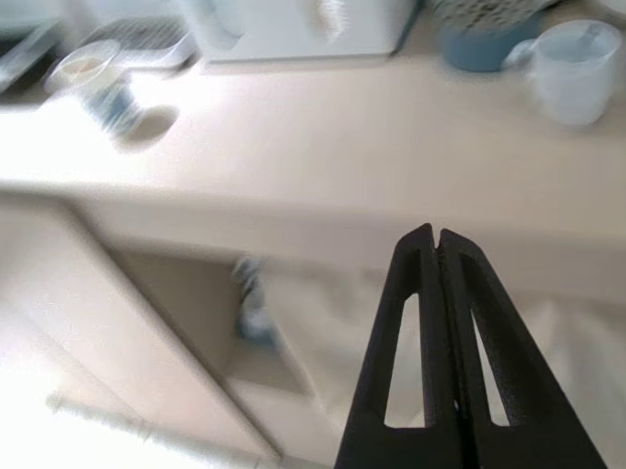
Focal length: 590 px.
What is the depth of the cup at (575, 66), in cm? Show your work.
Physical size ≈ 9.1 cm
Edges: (548, 30), (606, 107)
Size in the image = √((606 - 548)² + (107 - 30)²) = 96 px
Depth = focal length × physical size / size in the image = 590 × 9.1 / 96 = 55.9 cm
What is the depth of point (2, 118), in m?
0.841
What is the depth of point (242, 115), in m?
0.710
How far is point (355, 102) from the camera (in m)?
0.677
